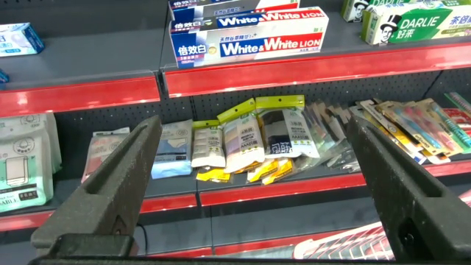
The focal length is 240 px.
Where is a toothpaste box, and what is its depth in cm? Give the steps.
Position in the image: (247, 37)
Endpoints: (173, 45), (326, 29)
Apparent size = √((326 - 173)² + (45 - 29)²) = 154 px
Real size ≈ 22.4 cm
Distance = focal length × real size / apparent size = 240 × 22.4 / 154 = 34.9 cm
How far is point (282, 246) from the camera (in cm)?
93.8
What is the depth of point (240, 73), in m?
0.372
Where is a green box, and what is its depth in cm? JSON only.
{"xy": [398, 23], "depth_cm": 36.8}
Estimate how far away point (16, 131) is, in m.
0.701
